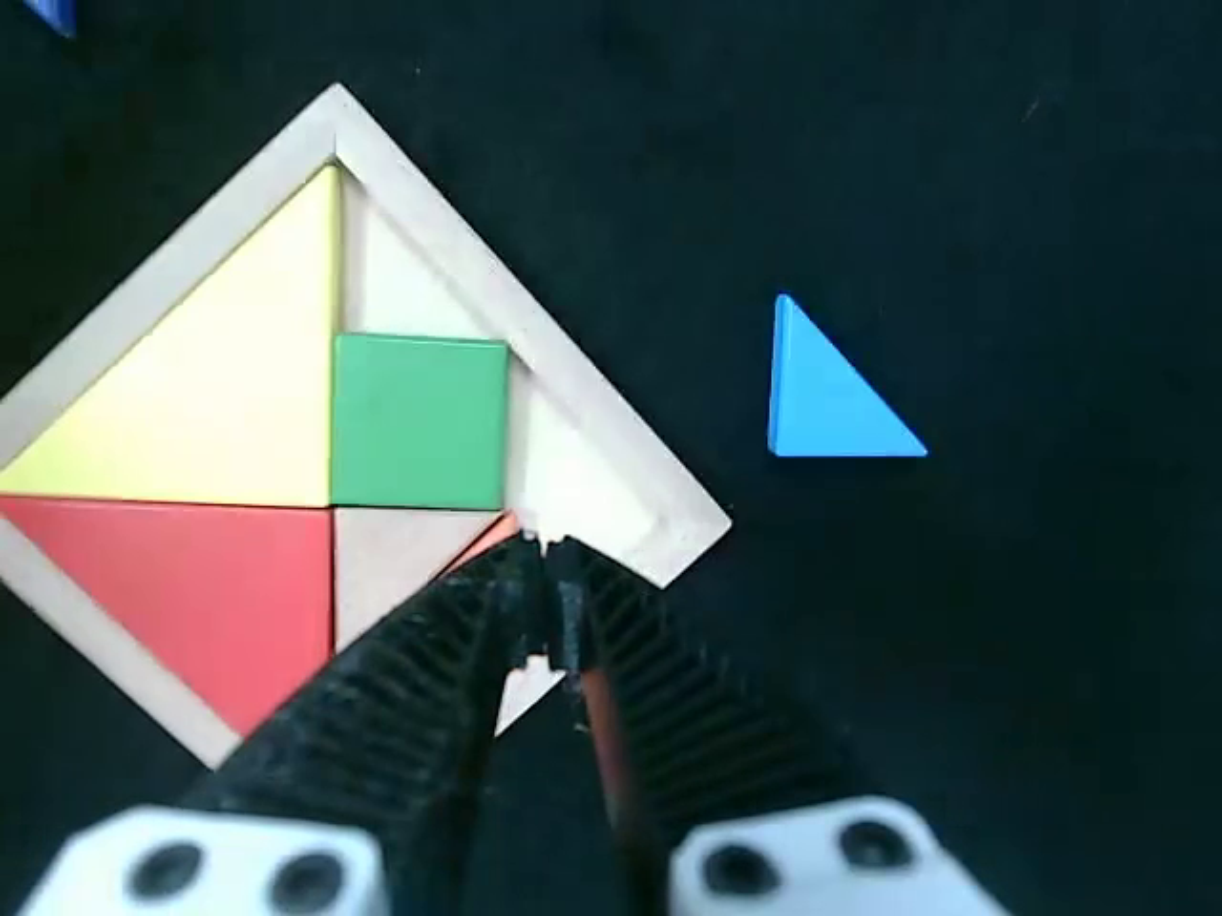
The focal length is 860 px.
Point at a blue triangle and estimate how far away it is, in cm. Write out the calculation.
Position in the image: (825, 399)
Opposite edges: (769, 450), (857, 370)
Size in pixels = √((857 - 769)² + (450 - 370)²) = 119 px
Physical size ≈ 2.5 cm
Depth = focal length × physical size / size in pixels = 860 × 2.5 / 119 = 18.1 cm
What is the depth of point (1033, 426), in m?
0.20
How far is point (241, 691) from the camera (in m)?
0.19
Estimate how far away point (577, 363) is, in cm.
18.4
